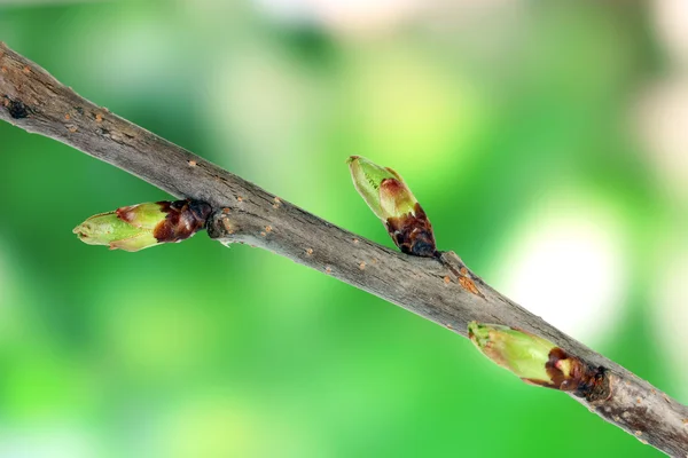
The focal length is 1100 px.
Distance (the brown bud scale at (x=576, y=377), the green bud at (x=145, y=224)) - 0.05 m
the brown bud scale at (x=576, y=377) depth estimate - 0.11 m
